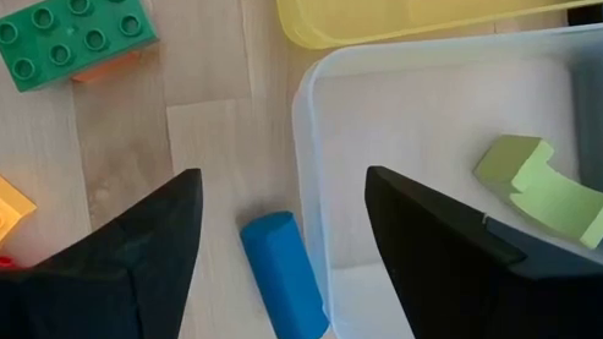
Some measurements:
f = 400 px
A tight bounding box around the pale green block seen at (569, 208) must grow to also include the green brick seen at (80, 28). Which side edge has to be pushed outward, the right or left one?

left

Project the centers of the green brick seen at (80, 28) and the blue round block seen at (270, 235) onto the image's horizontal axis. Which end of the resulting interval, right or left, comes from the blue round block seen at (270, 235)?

right

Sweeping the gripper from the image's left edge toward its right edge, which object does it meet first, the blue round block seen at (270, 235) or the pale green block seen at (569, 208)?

the blue round block

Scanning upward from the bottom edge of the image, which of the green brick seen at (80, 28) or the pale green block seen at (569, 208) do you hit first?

the pale green block

